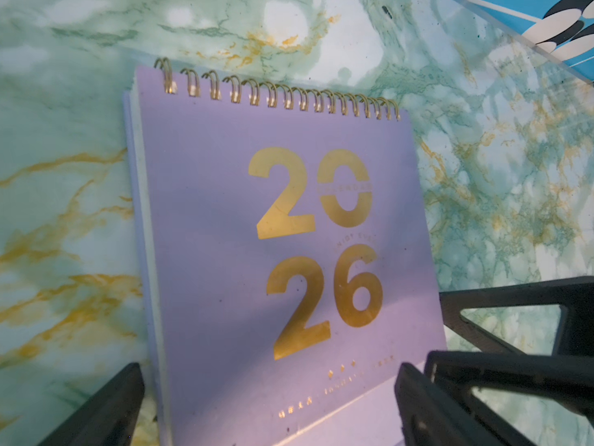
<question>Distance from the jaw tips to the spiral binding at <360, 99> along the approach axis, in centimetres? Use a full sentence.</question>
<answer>In the gripper's forward direction, the gap from the tips to the spiral binding at <360, 99> measures 10.6 cm.</answer>
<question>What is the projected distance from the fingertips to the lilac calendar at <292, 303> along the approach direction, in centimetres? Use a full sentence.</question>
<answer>To be level with the lilac calendar at <292, 303>, the gripper must still advance 2.8 cm.</answer>
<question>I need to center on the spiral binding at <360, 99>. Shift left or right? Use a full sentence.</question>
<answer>To bring the tool in line with the spiral binding at <360, 99>, nudge it right.</answer>
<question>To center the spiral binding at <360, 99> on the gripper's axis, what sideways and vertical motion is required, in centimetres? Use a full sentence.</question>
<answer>To center the spiral binding at <360, 99> on the tool axis, the gripper moves 5.5 cm right and 7.6 cm up.</answer>
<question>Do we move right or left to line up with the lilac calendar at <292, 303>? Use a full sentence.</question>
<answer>To center on the lilac calendar at <292, 303>, the arm must translate right.</answer>
